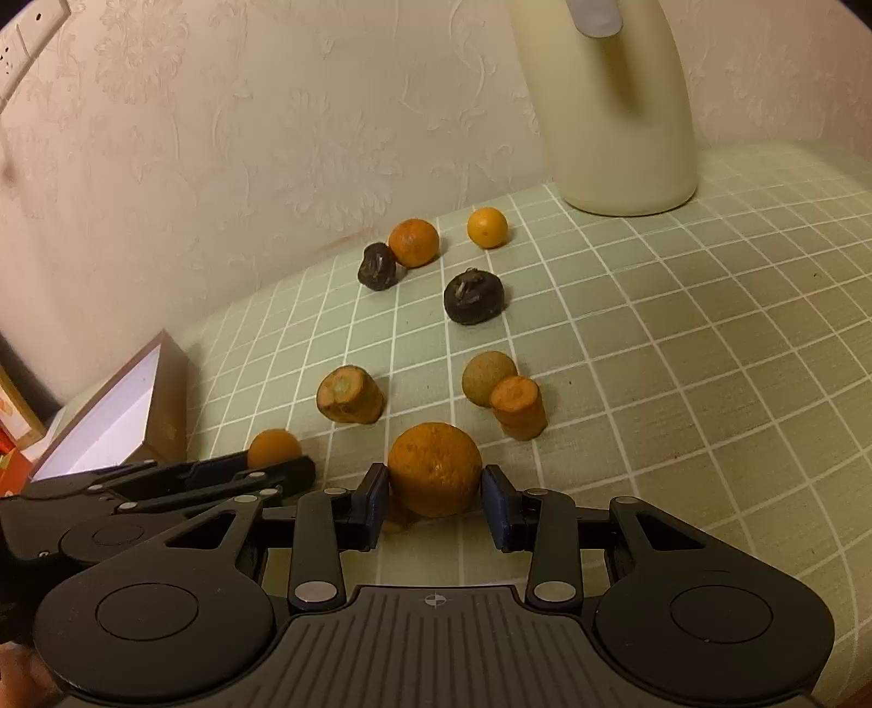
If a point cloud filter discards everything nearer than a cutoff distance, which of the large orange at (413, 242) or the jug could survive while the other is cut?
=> the large orange
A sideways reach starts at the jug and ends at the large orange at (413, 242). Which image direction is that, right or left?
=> left
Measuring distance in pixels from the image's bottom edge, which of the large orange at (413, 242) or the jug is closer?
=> the large orange
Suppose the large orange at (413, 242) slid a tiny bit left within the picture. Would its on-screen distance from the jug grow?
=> yes
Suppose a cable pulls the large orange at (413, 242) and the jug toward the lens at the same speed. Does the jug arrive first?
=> yes
